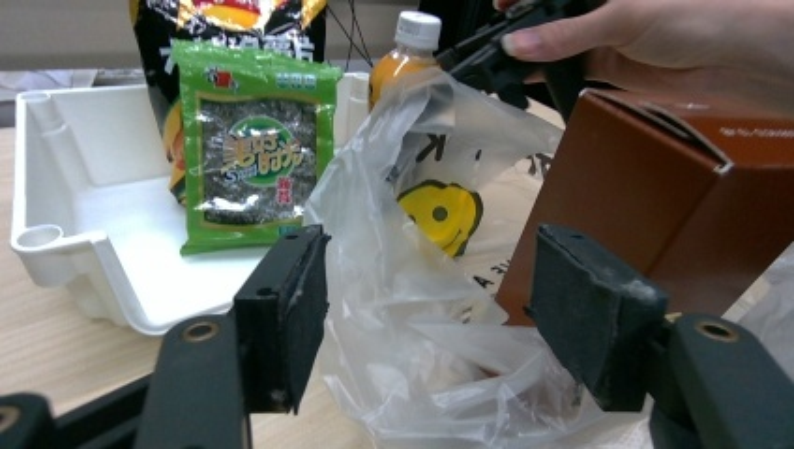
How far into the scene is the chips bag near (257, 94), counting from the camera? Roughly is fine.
Roughly 28 centimeters from the viewpoint.
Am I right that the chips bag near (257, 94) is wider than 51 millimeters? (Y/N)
Y
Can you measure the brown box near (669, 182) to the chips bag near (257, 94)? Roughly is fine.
It's about 26 centimeters.
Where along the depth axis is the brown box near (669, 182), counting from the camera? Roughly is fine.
10 centimeters from the camera.
